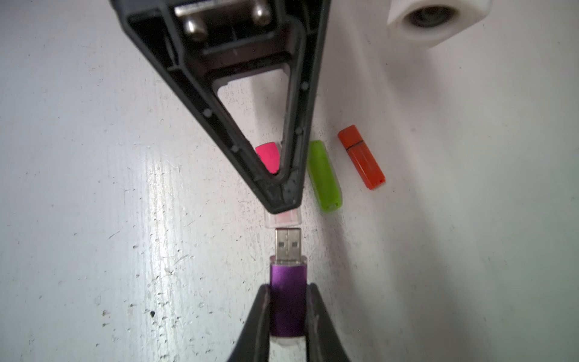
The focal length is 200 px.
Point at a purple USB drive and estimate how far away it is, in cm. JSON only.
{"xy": [288, 267], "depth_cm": 9.0}
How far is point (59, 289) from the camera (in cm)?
14.0
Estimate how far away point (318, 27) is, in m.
0.066
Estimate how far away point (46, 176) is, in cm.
15.6
